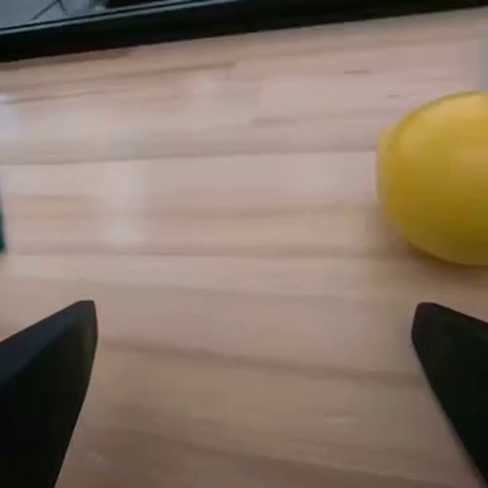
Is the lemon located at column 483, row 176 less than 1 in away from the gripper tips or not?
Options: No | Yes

No

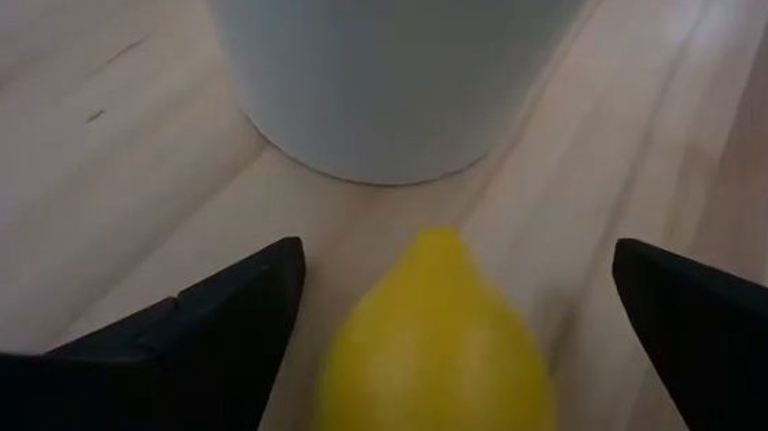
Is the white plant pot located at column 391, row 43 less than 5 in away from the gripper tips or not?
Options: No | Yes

Yes

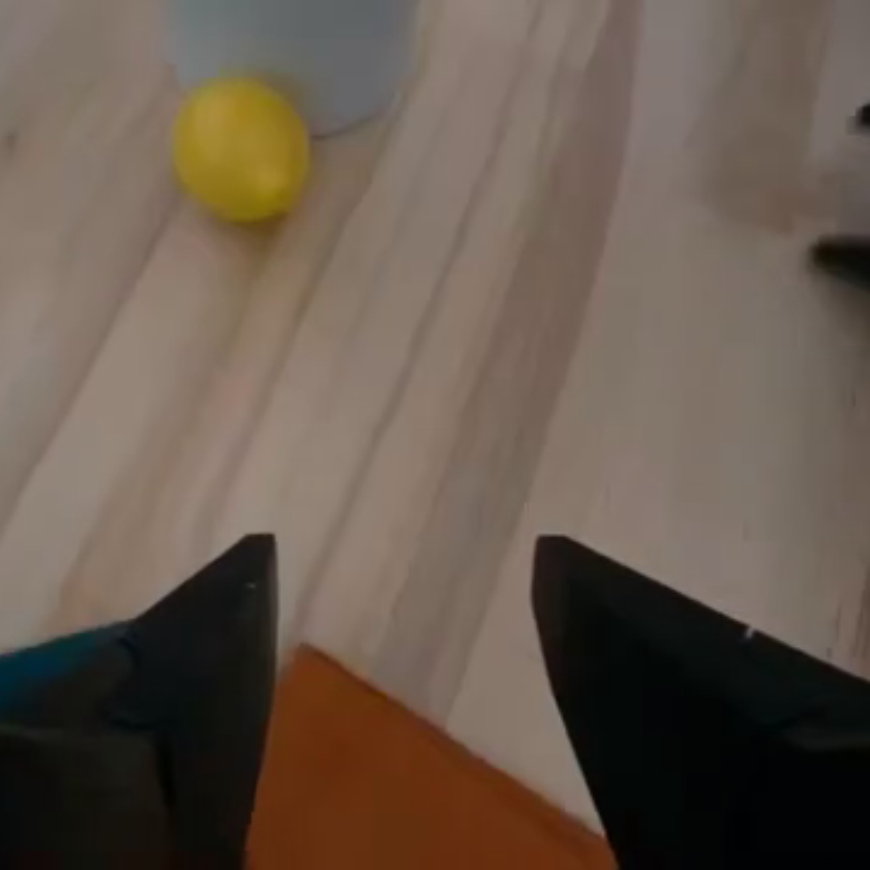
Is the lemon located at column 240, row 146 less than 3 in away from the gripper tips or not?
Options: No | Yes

No

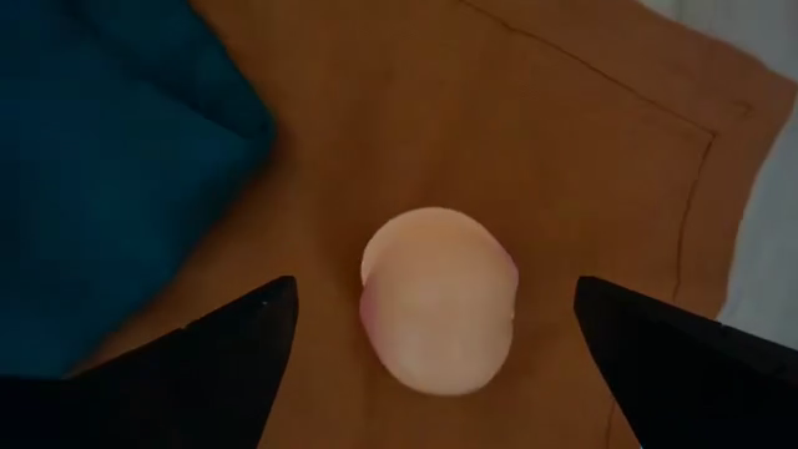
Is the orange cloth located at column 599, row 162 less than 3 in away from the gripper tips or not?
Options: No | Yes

No

